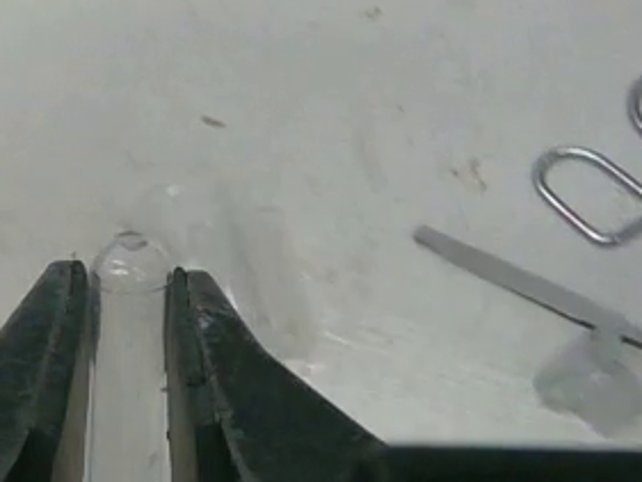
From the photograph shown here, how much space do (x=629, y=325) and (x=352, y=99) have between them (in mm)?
154

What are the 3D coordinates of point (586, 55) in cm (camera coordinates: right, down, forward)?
(11.3, -8.1, 45.2)

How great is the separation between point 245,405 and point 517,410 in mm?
334

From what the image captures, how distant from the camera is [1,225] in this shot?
1.621 feet

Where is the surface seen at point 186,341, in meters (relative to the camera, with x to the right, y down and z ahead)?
(-0.015, 0.011, 0.112)

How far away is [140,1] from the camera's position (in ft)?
1.70

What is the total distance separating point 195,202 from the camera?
18.60 inches

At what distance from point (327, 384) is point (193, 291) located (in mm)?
306

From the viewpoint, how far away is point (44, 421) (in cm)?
8.6

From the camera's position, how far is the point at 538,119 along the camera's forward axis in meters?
0.45

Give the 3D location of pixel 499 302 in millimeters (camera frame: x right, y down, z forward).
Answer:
(70, 24, 427)

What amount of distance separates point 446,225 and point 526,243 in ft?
0.11

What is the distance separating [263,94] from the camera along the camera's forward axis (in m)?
0.48

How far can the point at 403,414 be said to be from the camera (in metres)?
0.42

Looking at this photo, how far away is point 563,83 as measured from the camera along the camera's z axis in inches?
17.73

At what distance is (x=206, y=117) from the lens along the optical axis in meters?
0.49

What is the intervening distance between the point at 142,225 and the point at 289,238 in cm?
7.4

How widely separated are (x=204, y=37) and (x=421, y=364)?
198 millimetres
